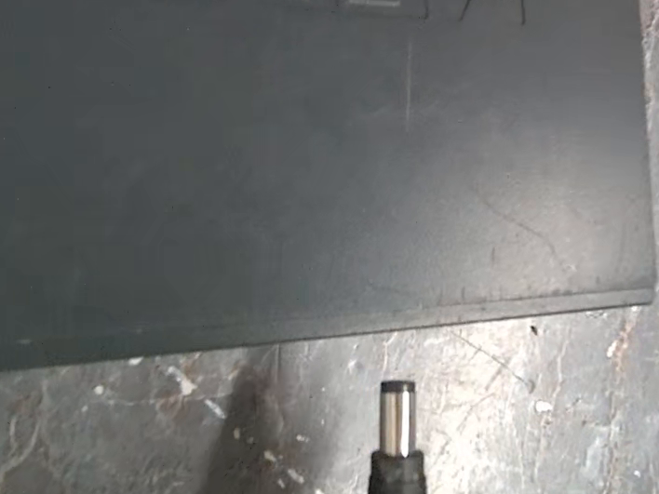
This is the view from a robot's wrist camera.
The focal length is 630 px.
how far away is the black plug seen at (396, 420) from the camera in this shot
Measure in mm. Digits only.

94

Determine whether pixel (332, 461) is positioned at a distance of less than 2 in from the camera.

No.

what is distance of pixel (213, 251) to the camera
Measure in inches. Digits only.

3.8

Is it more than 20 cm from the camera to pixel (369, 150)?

No.

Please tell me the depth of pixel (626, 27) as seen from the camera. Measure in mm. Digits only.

114

